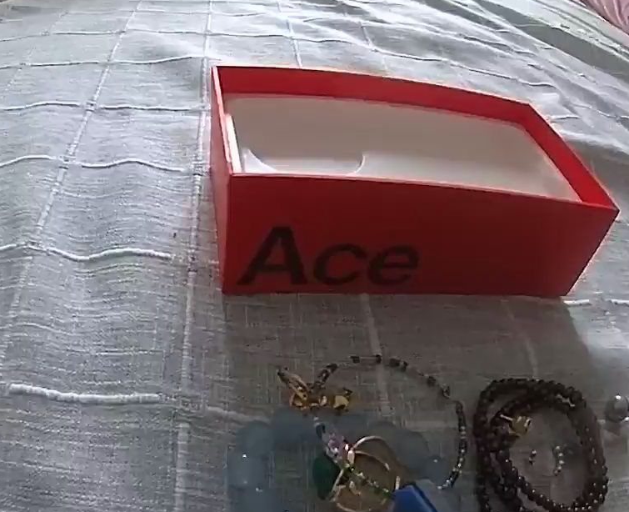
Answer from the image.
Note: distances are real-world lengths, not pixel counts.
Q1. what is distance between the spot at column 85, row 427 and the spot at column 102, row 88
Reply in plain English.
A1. Straight-line distance, the spot at column 85, row 427 to the spot at column 102, row 88: 248 millimeters.

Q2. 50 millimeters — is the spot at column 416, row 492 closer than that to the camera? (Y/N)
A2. N

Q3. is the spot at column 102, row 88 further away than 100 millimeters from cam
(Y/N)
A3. Y

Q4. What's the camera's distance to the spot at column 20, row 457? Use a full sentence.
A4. In this image, the depth of the spot at column 20, row 457 is roughly 136 millimeters.

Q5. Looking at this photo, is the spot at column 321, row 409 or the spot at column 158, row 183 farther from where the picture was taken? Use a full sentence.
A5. Of the spot at column 321, row 409 and the spot at column 158, row 183, the one sitting further away is the spot at column 158, row 183.

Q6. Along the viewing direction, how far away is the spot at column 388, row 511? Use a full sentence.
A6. The spot at column 388, row 511 is at a depth of 150 millimeters.

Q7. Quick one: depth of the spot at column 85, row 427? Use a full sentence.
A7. In this image, the depth of the spot at column 85, row 427 is roughly 149 millimeters.

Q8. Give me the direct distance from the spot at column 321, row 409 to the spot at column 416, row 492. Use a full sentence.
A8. Going straight from the spot at column 321, row 409 to the spot at column 416, row 492 covers 73 millimeters.

